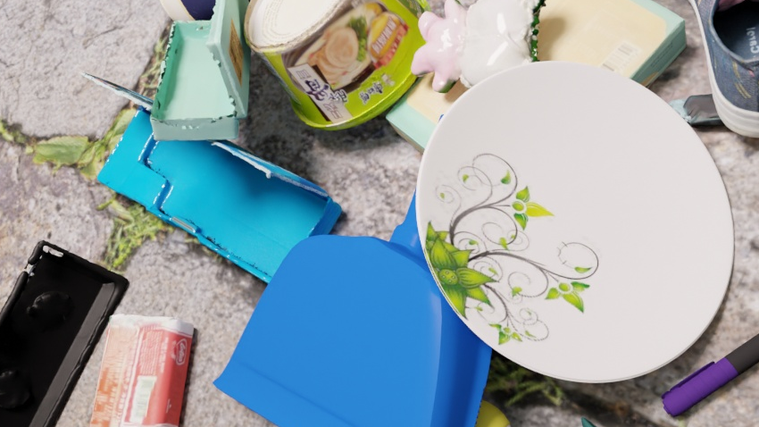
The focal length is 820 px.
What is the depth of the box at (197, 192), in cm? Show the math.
Opposite edges: (85, 75), (340, 207)
Physical span: about 24.5 cm
Span in pixels = sqrt((340 - 85)^2 + (207 - 75)^2) = 287 px
Distance = focal length * physical span / span in pixels = 820 * 24.5 / 287 = 70.0 cm
